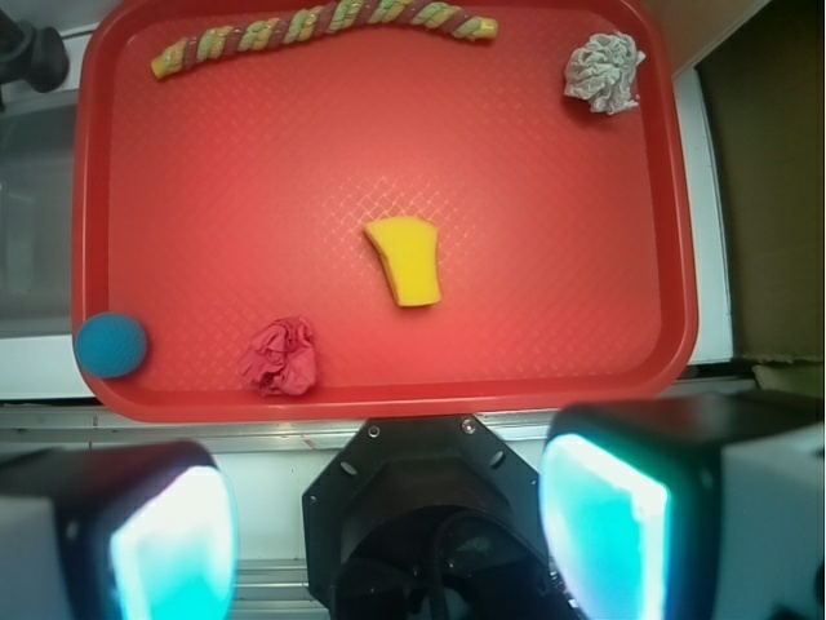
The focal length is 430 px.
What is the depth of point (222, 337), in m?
0.282
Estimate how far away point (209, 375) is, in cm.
28.1
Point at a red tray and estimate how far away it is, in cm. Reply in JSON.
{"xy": [116, 194], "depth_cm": 28.4}
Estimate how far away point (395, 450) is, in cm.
26.6
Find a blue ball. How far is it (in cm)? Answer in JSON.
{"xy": [109, 344], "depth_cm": 25.2}
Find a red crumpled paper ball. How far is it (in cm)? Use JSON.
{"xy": [278, 357], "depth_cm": 26.2}
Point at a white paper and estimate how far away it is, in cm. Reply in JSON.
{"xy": [605, 72], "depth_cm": 25.5}
